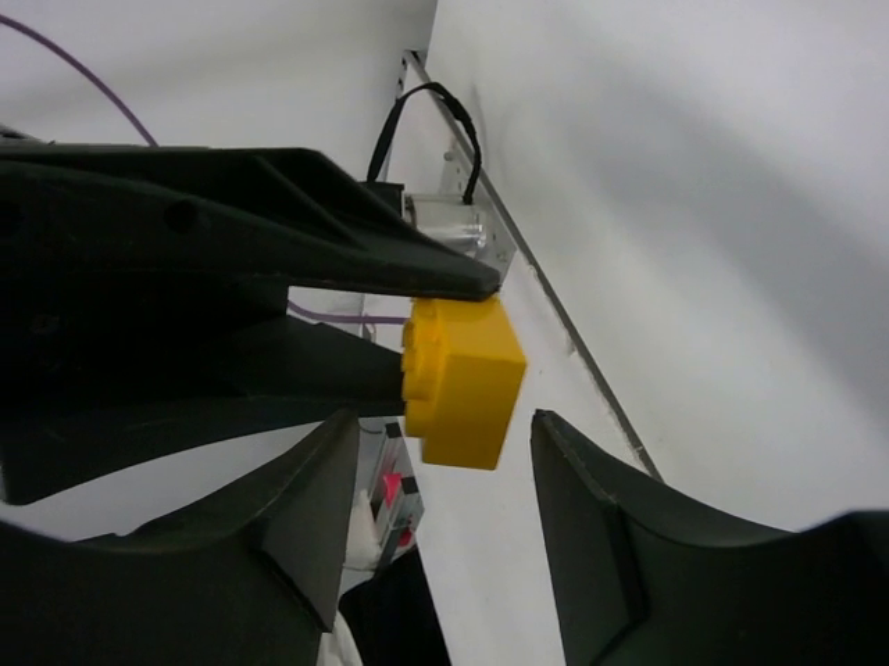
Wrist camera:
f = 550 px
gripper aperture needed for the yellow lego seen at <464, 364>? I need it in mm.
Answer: about 29 mm
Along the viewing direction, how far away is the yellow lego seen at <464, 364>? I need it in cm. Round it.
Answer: about 12 cm
